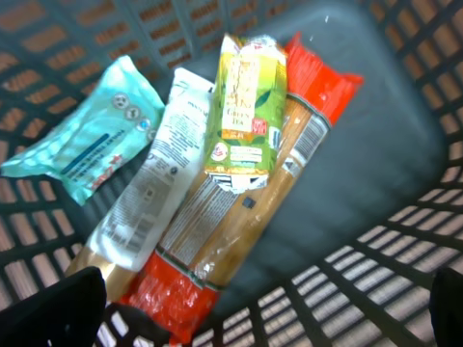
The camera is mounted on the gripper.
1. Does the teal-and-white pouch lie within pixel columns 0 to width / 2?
yes
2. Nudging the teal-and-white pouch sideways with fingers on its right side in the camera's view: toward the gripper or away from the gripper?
away from the gripper
